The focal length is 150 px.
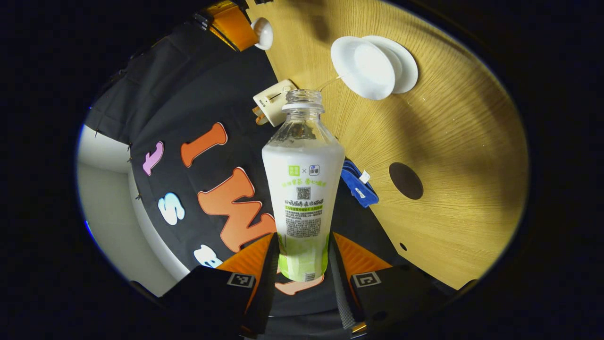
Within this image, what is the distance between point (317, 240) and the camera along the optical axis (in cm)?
11.2

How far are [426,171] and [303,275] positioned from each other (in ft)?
0.854

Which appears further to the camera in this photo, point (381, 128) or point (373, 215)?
point (373, 215)

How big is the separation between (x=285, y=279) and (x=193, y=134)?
2.922 feet

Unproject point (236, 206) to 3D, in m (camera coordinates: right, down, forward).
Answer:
(-0.281, 0.170, 0.602)

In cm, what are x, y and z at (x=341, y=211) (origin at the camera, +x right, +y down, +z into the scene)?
(16.7, 18.3, 59.0)

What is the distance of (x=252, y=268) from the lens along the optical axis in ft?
0.255

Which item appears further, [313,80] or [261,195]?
[261,195]

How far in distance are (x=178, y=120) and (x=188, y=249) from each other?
81.0 cm

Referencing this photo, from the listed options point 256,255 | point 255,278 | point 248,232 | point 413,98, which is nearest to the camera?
point 255,278

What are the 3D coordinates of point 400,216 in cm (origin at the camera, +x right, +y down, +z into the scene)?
(31.3, 15.6, 38.1)

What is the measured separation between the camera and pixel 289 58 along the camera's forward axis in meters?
0.325

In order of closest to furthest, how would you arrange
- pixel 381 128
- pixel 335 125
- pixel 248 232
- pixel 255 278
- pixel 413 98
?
1. pixel 255 278
2. pixel 413 98
3. pixel 381 128
4. pixel 335 125
5. pixel 248 232

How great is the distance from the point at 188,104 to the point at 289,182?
0.747 m

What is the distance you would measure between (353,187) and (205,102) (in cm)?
77.5

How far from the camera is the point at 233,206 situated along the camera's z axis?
0.601 m

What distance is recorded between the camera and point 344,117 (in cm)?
35.3

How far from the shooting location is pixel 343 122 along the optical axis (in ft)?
1.231

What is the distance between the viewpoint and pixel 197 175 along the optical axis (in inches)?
23.69

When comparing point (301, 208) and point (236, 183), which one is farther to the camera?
point (236, 183)

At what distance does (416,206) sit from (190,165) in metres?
0.897

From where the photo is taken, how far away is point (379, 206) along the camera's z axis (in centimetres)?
50.3

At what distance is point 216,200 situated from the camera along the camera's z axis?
601mm
